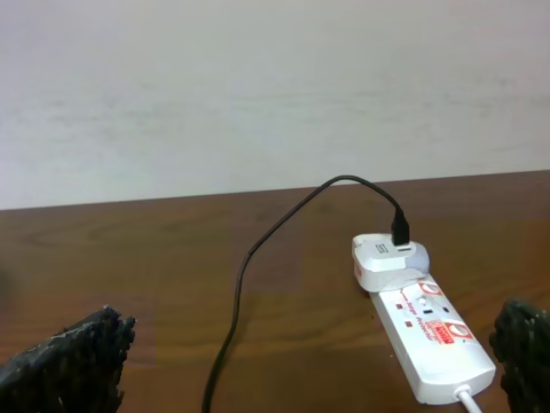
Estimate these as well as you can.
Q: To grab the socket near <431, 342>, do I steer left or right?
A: right
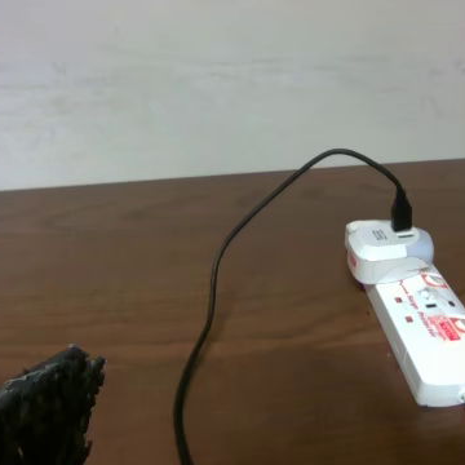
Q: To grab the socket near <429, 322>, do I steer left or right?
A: right
